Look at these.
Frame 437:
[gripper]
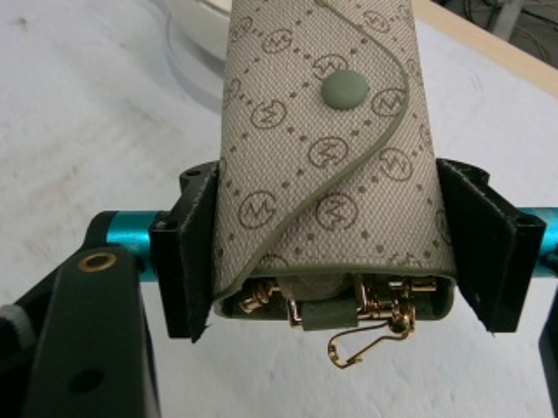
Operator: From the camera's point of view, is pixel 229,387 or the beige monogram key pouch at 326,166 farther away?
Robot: pixel 229,387
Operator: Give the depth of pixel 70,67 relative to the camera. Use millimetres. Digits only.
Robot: 265
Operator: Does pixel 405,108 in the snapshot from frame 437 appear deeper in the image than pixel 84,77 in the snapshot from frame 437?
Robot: no
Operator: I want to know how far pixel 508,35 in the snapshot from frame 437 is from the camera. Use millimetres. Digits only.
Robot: 1363
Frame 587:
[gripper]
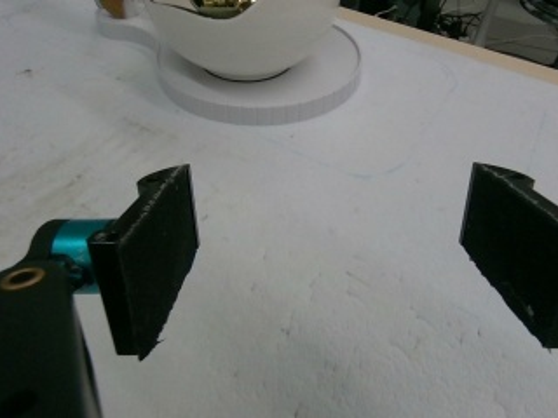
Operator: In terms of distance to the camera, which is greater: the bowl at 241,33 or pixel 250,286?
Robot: bowl at 241,33
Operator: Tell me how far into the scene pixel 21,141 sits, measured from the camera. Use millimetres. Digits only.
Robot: 255
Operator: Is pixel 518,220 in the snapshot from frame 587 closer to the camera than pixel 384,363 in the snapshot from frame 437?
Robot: yes
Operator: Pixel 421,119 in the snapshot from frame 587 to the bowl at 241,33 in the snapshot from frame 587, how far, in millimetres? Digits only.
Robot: 140
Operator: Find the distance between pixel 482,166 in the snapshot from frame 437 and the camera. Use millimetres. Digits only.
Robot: 252
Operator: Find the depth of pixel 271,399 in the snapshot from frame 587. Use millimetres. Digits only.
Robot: 148
